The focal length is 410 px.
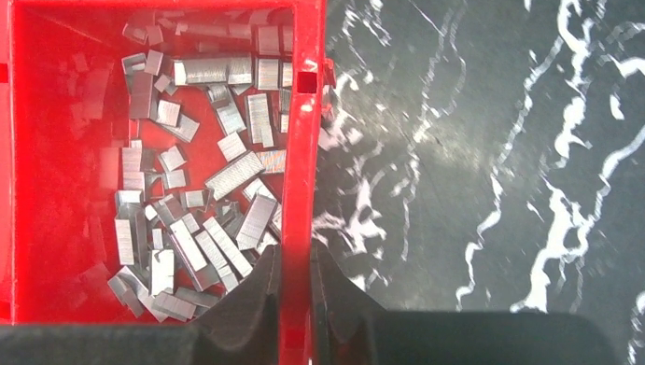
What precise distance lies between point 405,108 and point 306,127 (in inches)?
3.75

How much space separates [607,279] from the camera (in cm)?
21.3

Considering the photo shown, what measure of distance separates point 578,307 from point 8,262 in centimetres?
26.4

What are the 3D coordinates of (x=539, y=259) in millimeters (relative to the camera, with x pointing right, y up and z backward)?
(112, -40, -214)

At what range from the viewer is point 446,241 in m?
0.21

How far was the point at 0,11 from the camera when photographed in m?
0.14

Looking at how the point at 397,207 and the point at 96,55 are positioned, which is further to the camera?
the point at 397,207

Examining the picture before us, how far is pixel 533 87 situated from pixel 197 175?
17.7 cm

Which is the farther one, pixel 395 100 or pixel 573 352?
pixel 395 100

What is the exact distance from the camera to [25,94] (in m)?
0.14

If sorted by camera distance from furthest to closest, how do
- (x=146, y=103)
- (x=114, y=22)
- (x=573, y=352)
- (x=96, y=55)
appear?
(x=146, y=103) > (x=96, y=55) > (x=114, y=22) > (x=573, y=352)

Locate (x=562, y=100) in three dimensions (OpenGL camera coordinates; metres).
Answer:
(0.120, 0.041, -0.207)

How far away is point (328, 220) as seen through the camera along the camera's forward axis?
0.22 meters

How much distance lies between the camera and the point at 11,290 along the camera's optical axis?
0.15 m

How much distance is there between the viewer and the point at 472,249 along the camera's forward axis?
21.5 centimetres

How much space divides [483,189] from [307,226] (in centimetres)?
11.9

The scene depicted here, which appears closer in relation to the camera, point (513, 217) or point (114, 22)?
point (114, 22)

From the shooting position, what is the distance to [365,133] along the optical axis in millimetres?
213

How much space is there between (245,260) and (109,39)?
0.12m

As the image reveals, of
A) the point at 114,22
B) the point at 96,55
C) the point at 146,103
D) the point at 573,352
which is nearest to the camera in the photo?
the point at 573,352

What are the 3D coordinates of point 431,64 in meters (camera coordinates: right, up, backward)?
(0.055, 0.060, -0.209)

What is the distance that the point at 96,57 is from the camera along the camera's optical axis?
0.593ft

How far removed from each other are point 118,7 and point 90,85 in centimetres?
5.8
